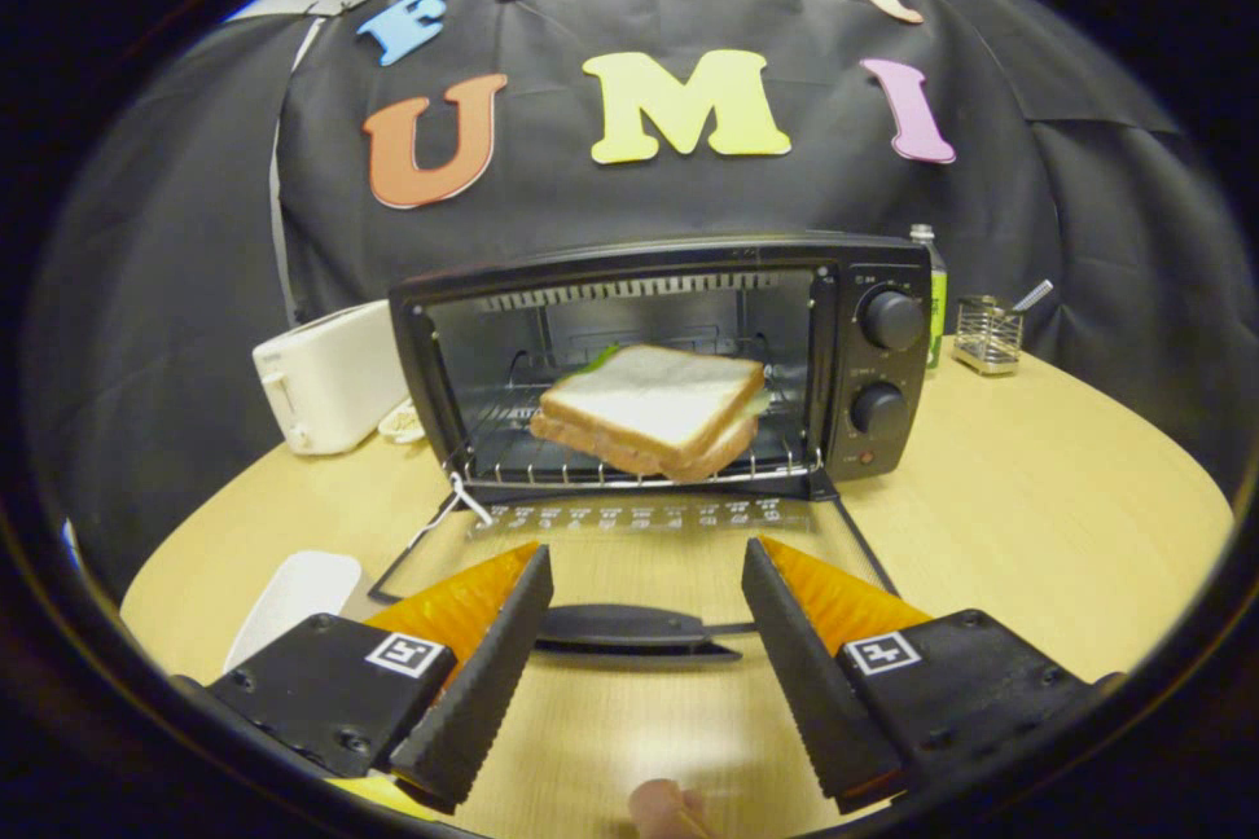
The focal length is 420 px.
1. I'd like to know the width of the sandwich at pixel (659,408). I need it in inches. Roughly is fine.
I'd estimate 5 in.
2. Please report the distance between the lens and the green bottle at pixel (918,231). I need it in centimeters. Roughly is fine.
Around 38 cm.
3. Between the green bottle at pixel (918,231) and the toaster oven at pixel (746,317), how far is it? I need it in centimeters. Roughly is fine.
Somewhere around 25 cm.
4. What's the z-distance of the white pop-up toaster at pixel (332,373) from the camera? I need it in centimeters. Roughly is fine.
37 cm or so.
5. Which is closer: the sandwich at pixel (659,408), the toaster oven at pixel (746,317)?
I'd say the sandwich.
